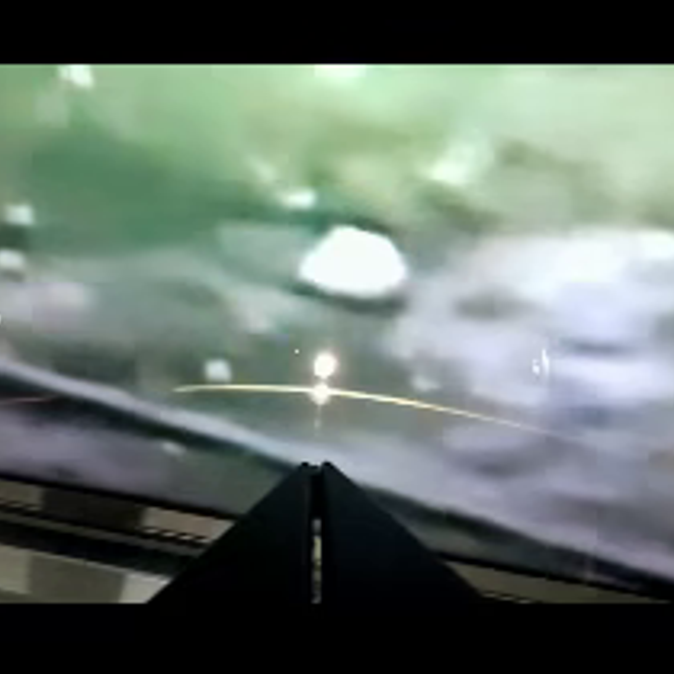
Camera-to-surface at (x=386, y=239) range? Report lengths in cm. 22.9
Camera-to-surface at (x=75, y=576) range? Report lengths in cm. 29.2
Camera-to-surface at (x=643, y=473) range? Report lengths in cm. 25.4
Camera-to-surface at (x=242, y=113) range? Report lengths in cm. 21.7
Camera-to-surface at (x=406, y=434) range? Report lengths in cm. 25.7
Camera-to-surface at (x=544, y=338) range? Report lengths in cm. 23.8
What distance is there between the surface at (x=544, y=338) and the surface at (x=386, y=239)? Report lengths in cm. 6.0
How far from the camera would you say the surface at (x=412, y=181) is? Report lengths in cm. 22.0
